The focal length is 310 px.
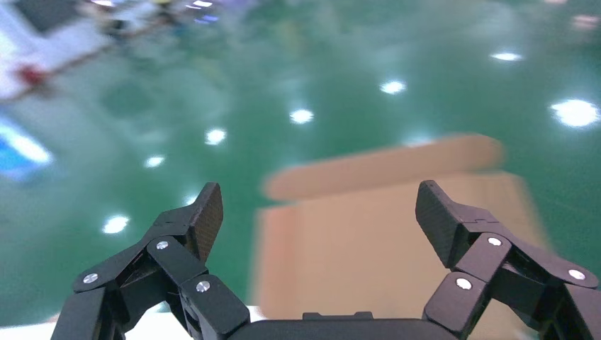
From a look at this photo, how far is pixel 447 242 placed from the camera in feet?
0.40

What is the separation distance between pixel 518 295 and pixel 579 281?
0.02m

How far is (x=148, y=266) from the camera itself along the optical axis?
9.9 cm

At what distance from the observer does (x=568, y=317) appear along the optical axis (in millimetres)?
81

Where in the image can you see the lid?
(383, 233)

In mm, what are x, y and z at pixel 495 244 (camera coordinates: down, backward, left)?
(23, -98, -62)

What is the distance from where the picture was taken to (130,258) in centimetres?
9.6

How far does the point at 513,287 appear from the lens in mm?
96

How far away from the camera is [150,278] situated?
0.10 metres

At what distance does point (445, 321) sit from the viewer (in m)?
0.07

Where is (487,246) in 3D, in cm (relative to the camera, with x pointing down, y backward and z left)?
(2.3, -9.8, -5.9)

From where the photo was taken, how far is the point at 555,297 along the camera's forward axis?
8.8 centimetres
